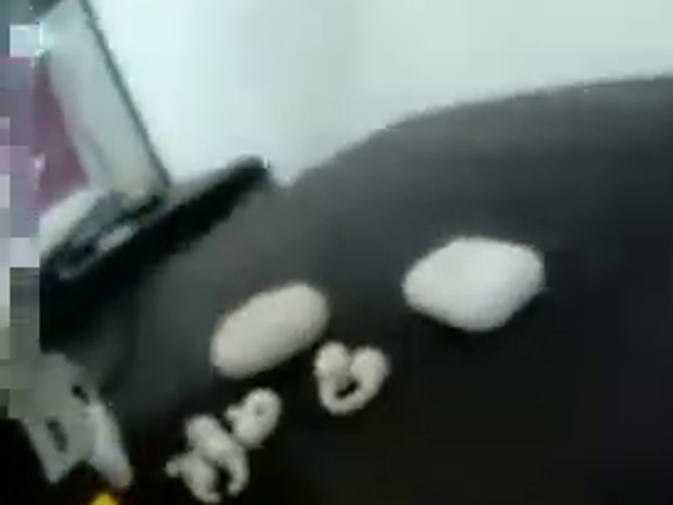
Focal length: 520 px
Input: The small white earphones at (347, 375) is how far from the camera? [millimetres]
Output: ~205 millimetres
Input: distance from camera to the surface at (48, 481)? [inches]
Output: ~5.9 inches
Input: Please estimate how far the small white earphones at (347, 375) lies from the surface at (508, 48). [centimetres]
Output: ~54.7 centimetres
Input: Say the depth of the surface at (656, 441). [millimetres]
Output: ~112 millimetres
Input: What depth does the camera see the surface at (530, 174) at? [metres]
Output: ~0.331 metres
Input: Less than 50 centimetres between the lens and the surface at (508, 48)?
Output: no
